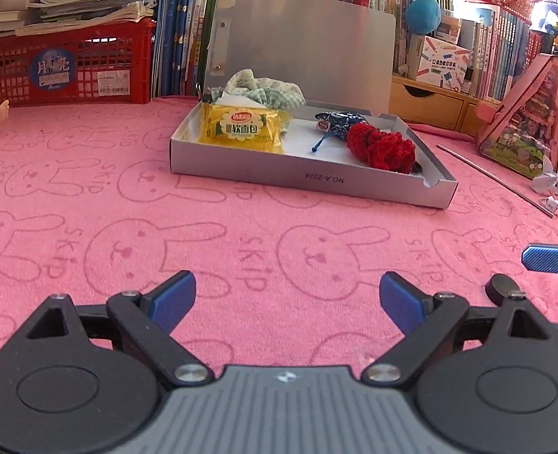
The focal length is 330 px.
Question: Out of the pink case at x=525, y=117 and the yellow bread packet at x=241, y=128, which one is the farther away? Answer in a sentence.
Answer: Of the pink case at x=525, y=117 and the yellow bread packet at x=241, y=128, the one sitting further away is the pink case.

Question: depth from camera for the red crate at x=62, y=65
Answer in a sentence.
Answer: The distance between the camera and the red crate at x=62, y=65 comes out to 41.5 cm.

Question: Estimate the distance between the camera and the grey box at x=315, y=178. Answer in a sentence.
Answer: The range from the camera to the grey box at x=315, y=178 is 30.3 cm.

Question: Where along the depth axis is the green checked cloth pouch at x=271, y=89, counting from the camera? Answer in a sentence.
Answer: Measured from the camera, the green checked cloth pouch at x=271, y=89 is 41.0 cm away.

